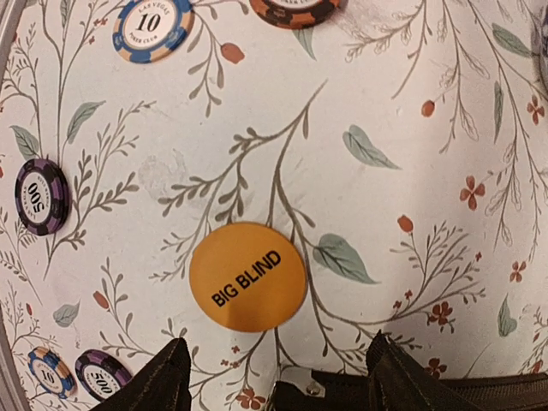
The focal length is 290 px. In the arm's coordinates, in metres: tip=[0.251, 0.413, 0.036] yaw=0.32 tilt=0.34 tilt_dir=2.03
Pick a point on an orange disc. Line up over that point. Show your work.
Orange disc: at (248, 273)
Going straight down, the gripper lands at: (282, 321)
Gap right in the image: about -0.013 m
Gap up in the image: about 0.022 m
Image right, in the arm's axes = (cos(yaw), sin(yaw)) = (cos(0.32), sin(0.32)) = (0.949, 0.315)
Image up, in the arm's axes = (-sin(yaw), cos(yaw)) = (-0.315, 0.949)
Move = gap right * image right + gap up * image up = -0.013 * (0.949, 0.315) + 0.022 * (-0.315, 0.949) = (-0.019, 0.017) m
Target = tip + move = (0.251, 0.413) + (-0.019, 0.017) = (0.232, 0.430) m
Distance to move = sqrt((-0.019)^2 + 0.017^2) = 0.025 m
Already lined up (within 0.02 m)? 0.025 >= 0.02, so no
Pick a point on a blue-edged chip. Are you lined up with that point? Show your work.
Blue-edged chip: at (151, 27)
Going straight down, the gripper lands at: (282, 321)
Gap right in the image: about -0.056 m
Gap up in the image: about 0.130 m
Image right, in the arm's axes = (cos(yaw), sin(yaw)) = (cos(0.32), sin(0.32)) = (0.949, 0.315)
Image up, in the arm's axes = (-sin(yaw), cos(yaw)) = (-0.315, 0.949)
Move = gap right * image right + gap up * image up = -0.056 * (0.949, 0.315) + 0.130 * (-0.315, 0.949) = (-0.094, 0.106) m
Target = tip + move = (0.251, 0.413) + (-0.094, 0.106) = (0.157, 0.519) m
Distance to move = sqrt((-0.094)^2 + 0.106^2) = 0.142 m
Lined up (within 0.02 m)? 0.142 >= 0.02, so no
